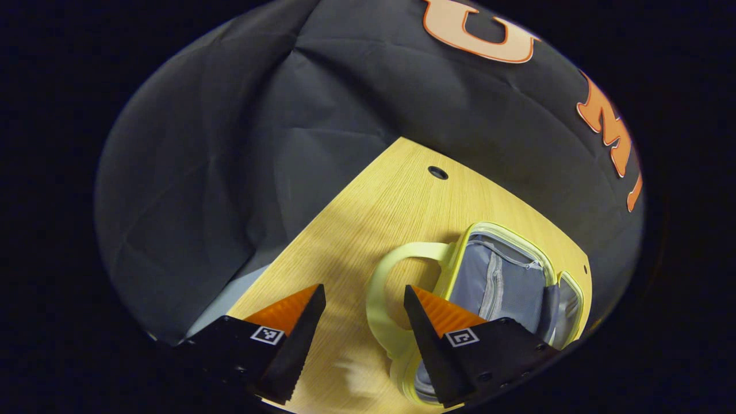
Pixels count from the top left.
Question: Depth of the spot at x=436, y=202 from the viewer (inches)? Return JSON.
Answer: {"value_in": 14.1}

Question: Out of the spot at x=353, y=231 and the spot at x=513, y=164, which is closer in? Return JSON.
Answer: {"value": "spot at x=353, y=231"}

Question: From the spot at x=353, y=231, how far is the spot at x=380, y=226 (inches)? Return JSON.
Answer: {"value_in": 1.8}

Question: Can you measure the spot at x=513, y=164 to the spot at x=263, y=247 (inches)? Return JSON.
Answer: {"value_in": 43.3}

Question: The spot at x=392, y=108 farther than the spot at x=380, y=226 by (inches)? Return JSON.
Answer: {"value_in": 7.4}

